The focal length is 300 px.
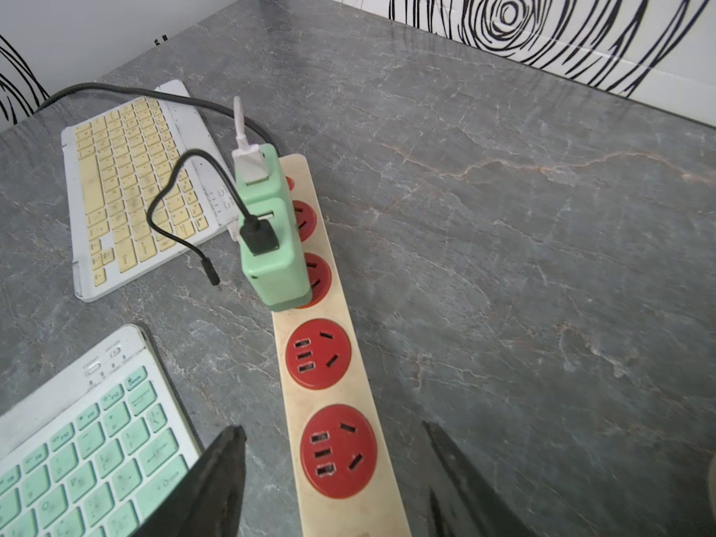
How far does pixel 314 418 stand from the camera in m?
0.15

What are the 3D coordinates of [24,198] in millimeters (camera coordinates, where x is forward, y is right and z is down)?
(279, -347, -68)

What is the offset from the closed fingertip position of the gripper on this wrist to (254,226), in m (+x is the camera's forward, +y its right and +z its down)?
(0.033, -0.037, -0.068)

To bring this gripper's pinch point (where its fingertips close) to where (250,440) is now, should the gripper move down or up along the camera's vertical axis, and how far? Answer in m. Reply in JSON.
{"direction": "down", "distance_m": 0.044}

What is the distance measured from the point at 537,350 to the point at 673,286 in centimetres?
9.8

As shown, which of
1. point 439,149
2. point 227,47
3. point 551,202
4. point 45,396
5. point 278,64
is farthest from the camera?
point 227,47

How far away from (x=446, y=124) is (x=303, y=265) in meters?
0.22

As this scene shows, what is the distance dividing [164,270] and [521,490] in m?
0.27

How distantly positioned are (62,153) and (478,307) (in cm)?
45.2

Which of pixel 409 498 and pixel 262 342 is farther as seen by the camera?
pixel 262 342

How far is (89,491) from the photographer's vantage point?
0.519 ft

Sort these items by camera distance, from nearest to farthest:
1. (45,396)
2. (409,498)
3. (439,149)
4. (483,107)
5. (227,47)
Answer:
(409,498) → (45,396) → (439,149) → (483,107) → (227,47)

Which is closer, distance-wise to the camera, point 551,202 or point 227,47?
point 551,202

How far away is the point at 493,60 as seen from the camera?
13.26 inches

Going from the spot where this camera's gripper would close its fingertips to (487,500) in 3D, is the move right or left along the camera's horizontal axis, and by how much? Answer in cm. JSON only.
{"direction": "right", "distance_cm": 3.6}

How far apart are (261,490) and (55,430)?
0.458ft

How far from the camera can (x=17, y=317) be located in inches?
8.41

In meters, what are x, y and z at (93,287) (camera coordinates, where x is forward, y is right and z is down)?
(0.220, -0.211, 0.014)

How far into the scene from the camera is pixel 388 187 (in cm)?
26.0

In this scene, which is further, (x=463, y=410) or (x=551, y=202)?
(x=551, y=202)

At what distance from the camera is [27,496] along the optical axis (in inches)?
6.16

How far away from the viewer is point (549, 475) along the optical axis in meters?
0.16

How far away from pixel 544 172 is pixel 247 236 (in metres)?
0.24

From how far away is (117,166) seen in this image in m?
0.29

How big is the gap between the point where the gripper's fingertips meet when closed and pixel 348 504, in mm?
62

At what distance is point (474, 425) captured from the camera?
17.4cm

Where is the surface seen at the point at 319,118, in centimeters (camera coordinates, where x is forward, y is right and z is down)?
(30.9, -4.1, -14.5)
